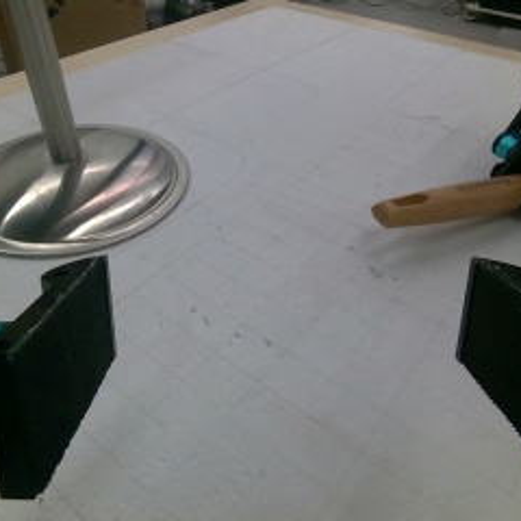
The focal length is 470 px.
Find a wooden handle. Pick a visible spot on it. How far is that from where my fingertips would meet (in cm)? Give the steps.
Where the fingertips would meet: at (281, 291), depth ≈ 11.4 cm
Wooden handle: at (491, 196), depth ≈ 26.8 cm
Forward = object depth − fingertip depth = 26.8 − 11.4 = 15.4 cm
Right of the fingertips ≈ 13.3 cm
Down from the fingertips ≈ -4.4 cm
Total distance = √(forward² + right² + down²) = √(15.4² + 13.3² + (-4.4)²) = 20.8 cm
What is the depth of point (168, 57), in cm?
47.5
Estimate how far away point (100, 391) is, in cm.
19.2
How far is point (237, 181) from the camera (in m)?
0.31
